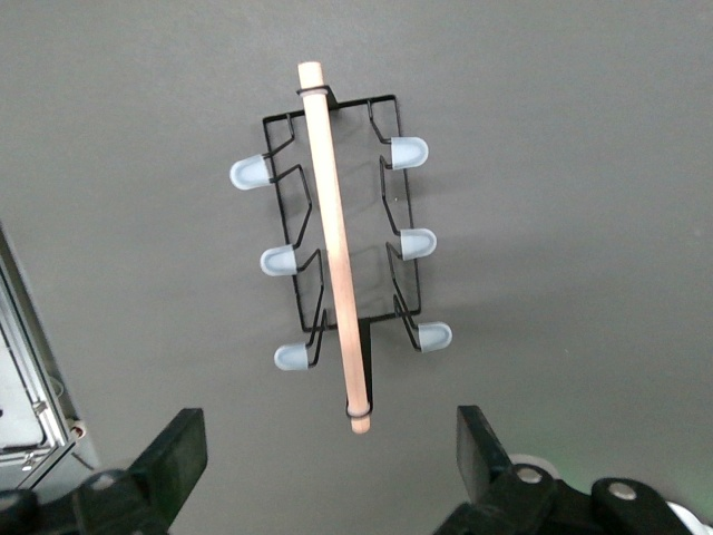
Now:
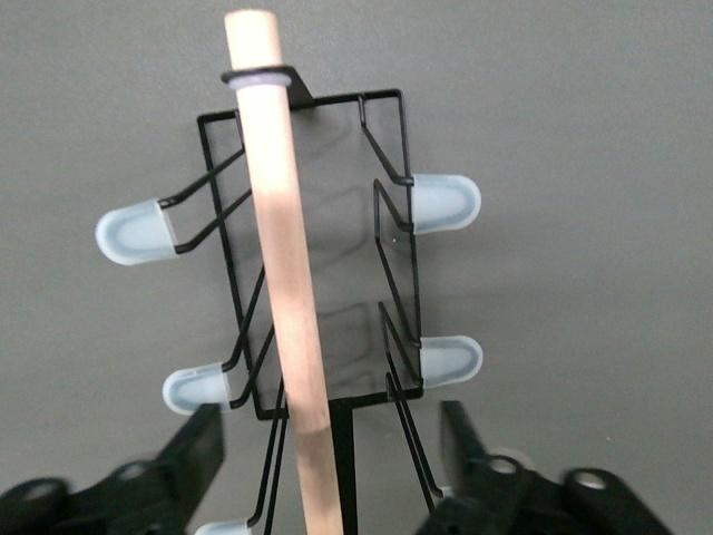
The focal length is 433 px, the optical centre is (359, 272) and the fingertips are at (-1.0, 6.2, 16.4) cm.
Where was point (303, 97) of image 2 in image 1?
[332, 103]
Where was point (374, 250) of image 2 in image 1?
[382, 207]
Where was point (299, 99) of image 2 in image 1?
[328, 104]
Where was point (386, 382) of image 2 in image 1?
[393, 304]
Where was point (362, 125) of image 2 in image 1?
[370, 120]
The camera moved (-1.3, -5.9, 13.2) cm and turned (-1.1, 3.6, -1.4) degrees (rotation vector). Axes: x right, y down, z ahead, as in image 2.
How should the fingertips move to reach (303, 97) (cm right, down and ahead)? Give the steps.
Same point in image 1: (332, 103)
Lens distortion: small
Without the rotation = (332, 103) rotated by (1.1, -3.6, 1.4) degrees = (309, 91)
Shift in x = 309 − 303 = 6 px, too small to triangulate
Depth ≈ 26.4 cm
Right of the camera = (x − centre x) × depth / focal length = (303 − 359) × 26.4 / 433 = -3.4 cm
Down from the camera = (y − centre y) × depth / focal length = (97 − 272) × 26.4 / 433 = -10.7 cm
From the fingertips = (right, down, depth) − fingertips = (-3.4, -10.7, 26.4) − (-1.0, 6.2, 16.4) = (-2.4, -16.9, 10.0) cm
Would closing now pinch that exact spot? no
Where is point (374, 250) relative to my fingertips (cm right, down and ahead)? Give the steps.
Same point in image 1: (382, 207)
Lens distortion: small
Without the rotation = (382, 207) rotated by (1.1, -3.6, 1.4) degrees = (356, 199)
Shift in y = 199 − 250 = -51 px
Pixels from centre = 199 − 272 = -73 px
Depth = (focal length × move down − pixels from centre × move ahead) / shift = (433 × (-5.9) − (-73) × 13.2) / (-51) = (-2554.7 − (-963.6)) / (-51) = -1591.1 / (-51) = 31.2 cm
Right of the camera = (x − centre x) × depth / focal length = (374 − 359) × 31.2 / 433 = 1.1 cm
Down from the camera = (y − centre y) × depth / focal length = (250 − 272) × 31.2 / 433 = -1.6 cm
From the fingertips = (right, down, depth) − fingertips = (1.1, -1.6, 31.2) − (-1.0, 6.2, 16.4) = (2.1, -7.8, 14.8) cm
Would closing now pinch that exact spot? no
